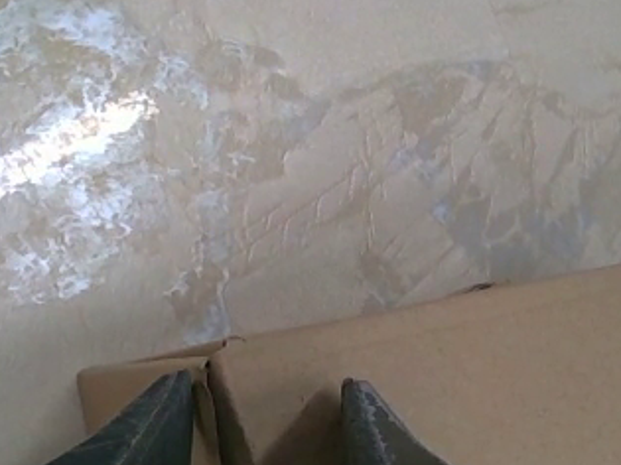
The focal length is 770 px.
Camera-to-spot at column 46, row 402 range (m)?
0.21 m.
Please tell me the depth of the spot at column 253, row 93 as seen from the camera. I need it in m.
0.27 m.
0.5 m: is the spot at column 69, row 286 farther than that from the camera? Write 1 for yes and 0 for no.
0
